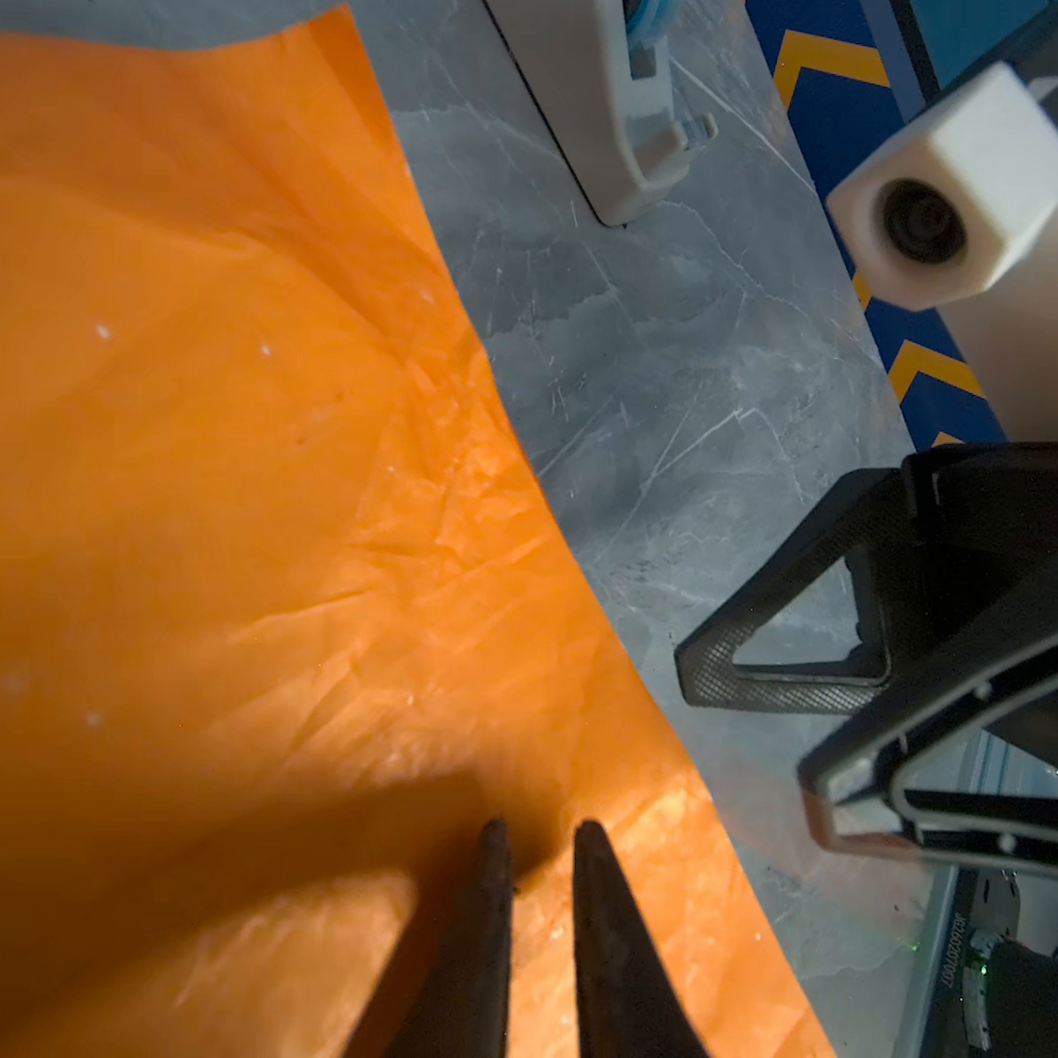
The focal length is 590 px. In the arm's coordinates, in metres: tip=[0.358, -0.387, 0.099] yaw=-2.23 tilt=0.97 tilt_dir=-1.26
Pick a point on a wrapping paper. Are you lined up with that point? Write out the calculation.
Wrapping paper: pixel (162, 626)
Spot straight below the gripper: (548, 855)
Gap right in the image ≈ -0.057 m
Gap up in the image ≈ 0.032 m
Image right, in the arm's axes = (cos(yaw), sin(yaw)) = (cos(-2.23), sin(-2.23)) = (-0.612, -0.790)
Image up, in the arm's axes = (-sin(yaw), cos(yaw)) = (0.790, -0.612)
Move = gap right × image right + gap up × image up = -0.057 × (-0.612, -0.790) + 0.032 × (0.790, -0.612) = (0.060, 0.025) m
New position = tip + move = (0.358, -0.387) + (0.060, 0.025) = (0.418, -0.362) m
Distance to move = √(0.060² + 0.025²) = 0.065 m
Lined up (within 0.02 m)? 0.065 ≥ 0.02, so no
